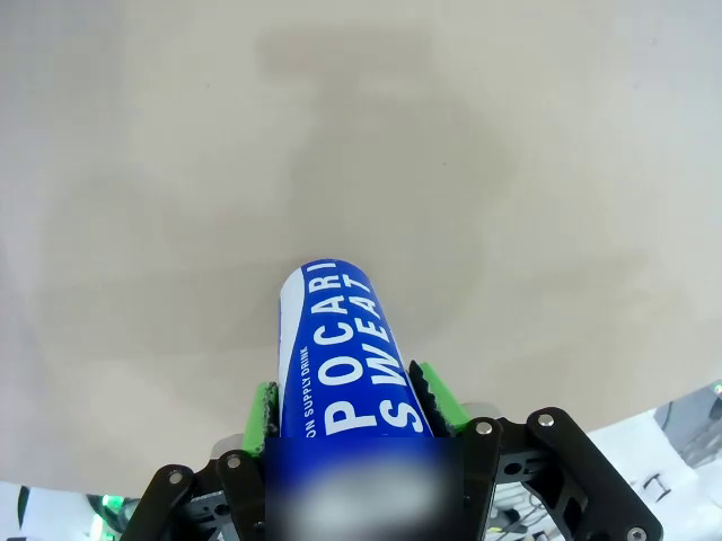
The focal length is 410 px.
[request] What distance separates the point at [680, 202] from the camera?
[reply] 9in
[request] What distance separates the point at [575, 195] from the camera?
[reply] 9in
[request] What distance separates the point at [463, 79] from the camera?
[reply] 7in
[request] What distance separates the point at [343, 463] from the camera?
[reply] 4in
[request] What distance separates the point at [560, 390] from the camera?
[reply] 12in
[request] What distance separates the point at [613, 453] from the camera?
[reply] 18in
